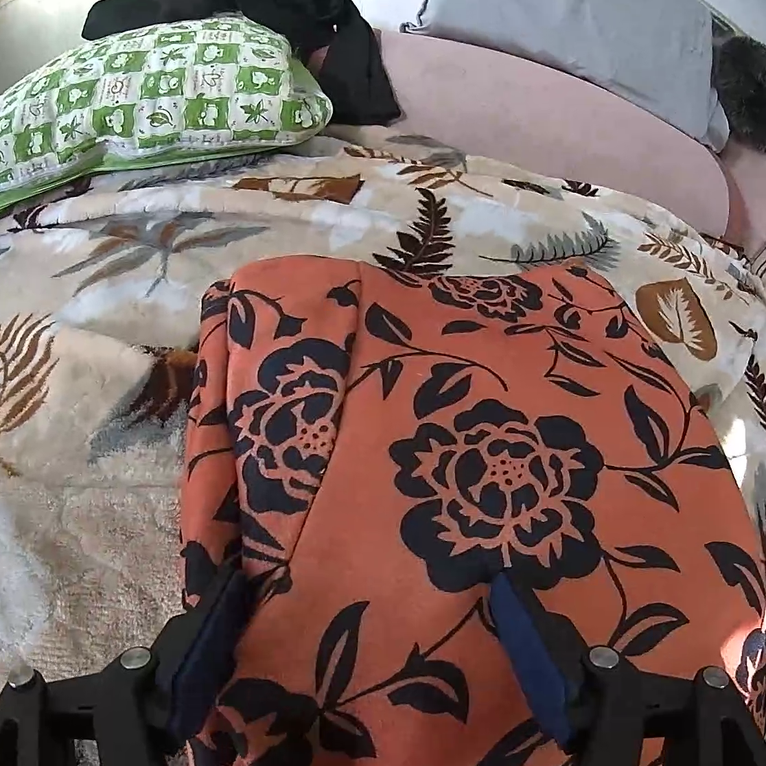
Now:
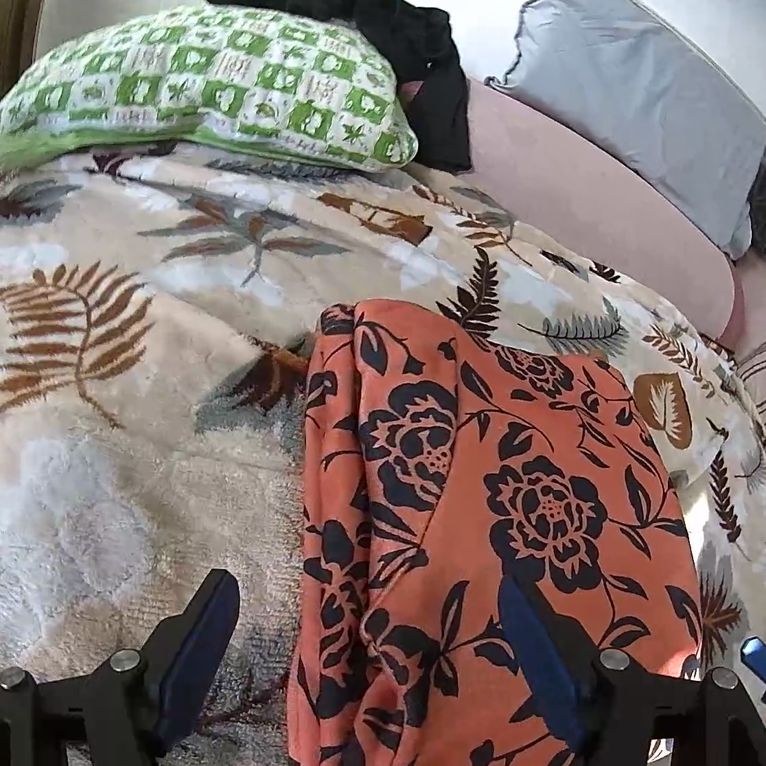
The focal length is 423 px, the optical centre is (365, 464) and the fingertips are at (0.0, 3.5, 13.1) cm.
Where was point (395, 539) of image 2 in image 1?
[260, 558]
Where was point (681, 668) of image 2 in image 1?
[741, 649]
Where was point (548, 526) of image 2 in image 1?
[503, 499]
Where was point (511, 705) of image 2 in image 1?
[463, 763]
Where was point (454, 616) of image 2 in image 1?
[341, 656]
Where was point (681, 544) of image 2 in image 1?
[721, 478]
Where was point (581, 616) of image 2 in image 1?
[572, 615]
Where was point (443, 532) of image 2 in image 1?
[322, 538]
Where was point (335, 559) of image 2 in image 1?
[196, 590]
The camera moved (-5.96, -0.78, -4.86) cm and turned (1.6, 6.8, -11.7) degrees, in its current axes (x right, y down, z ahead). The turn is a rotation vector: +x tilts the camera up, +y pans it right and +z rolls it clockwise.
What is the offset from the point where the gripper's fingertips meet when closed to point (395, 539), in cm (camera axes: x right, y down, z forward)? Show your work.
Same point in image 1: (260, 558)
Lens distortion: small
With the camera's turn undone = (260, 558) rotated by (-1.6, -6.8, 11.7) degrees = (185, 545)
Shift in x = 185 - 395 = -210 px
Pixels from centre = 185 - 365 = -180 px
Depth = (focal length · move right - pixels from centre · move ahead) / shift = (423 · (-5.96) - (-180) · (-4.86)) / (-210) = (-2521.08 - 874.8) / (-210) = -3395.88 / (-210) = 16.2 cm
Right of the camera = (x - centre x) · depth / focal length = (395 - 365) · 16.2 / 423 = 1.1 cm
Down from the camera = (y - centre y) · depth / focal length = (539 - 464) · 16.2 / 423 = 2.9 cm
Offset = (right, down, depth) - fingertips = (1.1, 2.9, 16.2) - (0.0, 3.5, 13.1) = (1.1, -0.6, 3.1) cm
Between the fingers? no
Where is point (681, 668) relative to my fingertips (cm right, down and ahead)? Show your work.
Same point in image 1: (741, 649)
Lens distortion: too large to triangulate
Estimated depth ≈ 16.6 cm
Right of the camera ≈ 17.7 cm
Down from the camera ≈ 11.4 cm
Offset = (right, down, depth) - fingertips = (17.7, 11.4, 16.6) - (0.0, 3.5, 13.1) = (17.7, 7.9, 3.5) cm
Between the fingers? no
